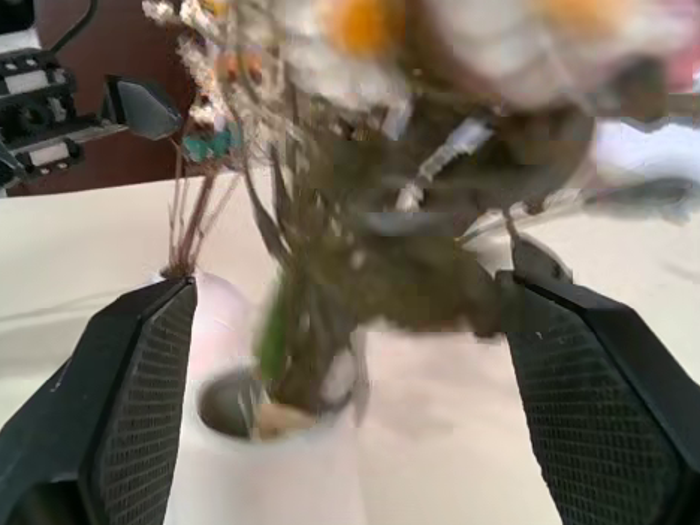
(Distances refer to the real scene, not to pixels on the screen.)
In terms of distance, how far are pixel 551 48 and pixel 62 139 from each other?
0.880 ft

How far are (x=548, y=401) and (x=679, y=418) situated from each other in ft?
0.072

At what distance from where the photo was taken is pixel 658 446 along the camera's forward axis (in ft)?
0.210

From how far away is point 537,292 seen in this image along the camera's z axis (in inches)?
3.43

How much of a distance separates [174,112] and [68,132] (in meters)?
0.056

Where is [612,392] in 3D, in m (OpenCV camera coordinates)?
(0.030, 0.015, 0.071)

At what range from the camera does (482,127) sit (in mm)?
82

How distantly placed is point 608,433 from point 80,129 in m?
0.281

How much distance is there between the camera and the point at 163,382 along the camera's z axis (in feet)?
0.258

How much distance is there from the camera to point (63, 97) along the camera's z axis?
0.279m

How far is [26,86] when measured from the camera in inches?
10.50

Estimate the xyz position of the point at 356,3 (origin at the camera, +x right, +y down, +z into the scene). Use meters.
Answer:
(0.001, -0.032, 0.072)

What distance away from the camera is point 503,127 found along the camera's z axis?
8.2 cm

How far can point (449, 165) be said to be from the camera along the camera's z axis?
8.6 cm

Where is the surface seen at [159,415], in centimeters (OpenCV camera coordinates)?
(-2.5, 2.0, 7.6)

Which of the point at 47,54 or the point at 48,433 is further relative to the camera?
the point at 47,54

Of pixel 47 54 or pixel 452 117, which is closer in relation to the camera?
pixel 452 117

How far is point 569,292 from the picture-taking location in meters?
0.086

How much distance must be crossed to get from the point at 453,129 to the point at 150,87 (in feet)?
0.776

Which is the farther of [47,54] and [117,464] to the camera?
[47,54]

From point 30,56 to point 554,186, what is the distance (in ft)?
0.883
